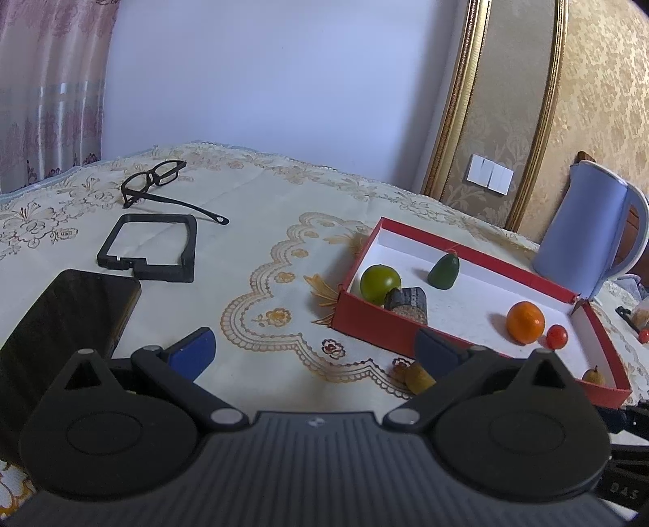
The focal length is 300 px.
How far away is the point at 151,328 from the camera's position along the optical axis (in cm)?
17.8

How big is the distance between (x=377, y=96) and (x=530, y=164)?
57.3 centimetres

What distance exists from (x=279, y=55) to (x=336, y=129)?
0.31m

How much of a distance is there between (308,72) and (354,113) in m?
0.20

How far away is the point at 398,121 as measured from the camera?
889 mm

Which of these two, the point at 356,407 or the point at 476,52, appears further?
the point at 476,52

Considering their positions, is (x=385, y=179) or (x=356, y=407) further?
(x=385, y=179)

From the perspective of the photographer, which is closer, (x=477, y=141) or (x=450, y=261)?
(x=450, y=261)

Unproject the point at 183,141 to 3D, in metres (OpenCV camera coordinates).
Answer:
(-0.465, -0.405, 0.938)

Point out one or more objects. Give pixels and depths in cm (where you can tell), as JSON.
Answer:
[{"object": "kettle", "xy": [588, 235]}, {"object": "glasses", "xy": [162, 183]}, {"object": "phone", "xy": [65, 320], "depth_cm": 14.4}]

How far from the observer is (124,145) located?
0.94 meters

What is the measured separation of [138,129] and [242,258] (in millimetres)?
986

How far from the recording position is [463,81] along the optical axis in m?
0.71

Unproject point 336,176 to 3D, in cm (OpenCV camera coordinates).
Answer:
(4.5, -17.4, 64.6)

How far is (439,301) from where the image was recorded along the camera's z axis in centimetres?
28.1

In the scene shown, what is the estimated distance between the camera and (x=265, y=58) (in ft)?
2.66

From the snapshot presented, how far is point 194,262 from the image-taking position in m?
0.26

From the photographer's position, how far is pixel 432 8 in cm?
68.4
